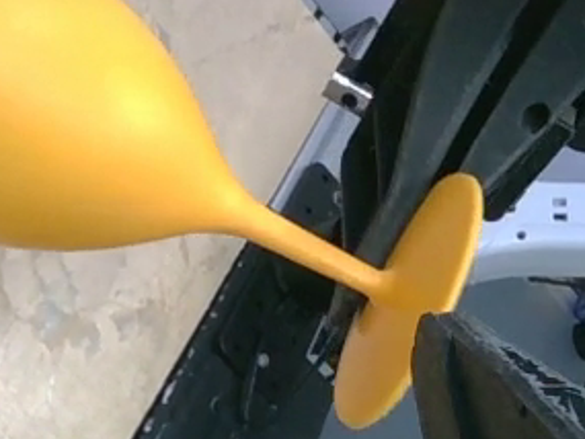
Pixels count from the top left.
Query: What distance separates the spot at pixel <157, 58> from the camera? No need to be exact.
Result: Relative to the camera, the spot at pixel <157, 58> sits at a depth of 22 centimetres.
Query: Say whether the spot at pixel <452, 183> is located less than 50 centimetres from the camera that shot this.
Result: yes
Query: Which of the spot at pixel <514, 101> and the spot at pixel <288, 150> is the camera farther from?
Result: Measured from the camera, the farther of the spot at pixel <514, 101> and the spot at pixel <288, 150> is the spot at pixel <288, 150>.
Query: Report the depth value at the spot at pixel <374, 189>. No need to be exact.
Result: In camera coordinates, the spot at pixel <374, 189> has a depth of 29 centimetres.
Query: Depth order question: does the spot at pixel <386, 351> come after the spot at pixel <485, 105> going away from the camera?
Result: no
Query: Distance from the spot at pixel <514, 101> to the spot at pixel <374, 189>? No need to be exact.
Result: Taking depth into account, the spot at pixel <374, 189> and the spot at pixel <514, 101> are 5 centimetres apart.
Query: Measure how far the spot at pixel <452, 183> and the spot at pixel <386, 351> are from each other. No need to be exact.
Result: The actual distance between the spot at pixel <452, 183> and the spot at pixel <386, 351> is close to 5 centimetres.
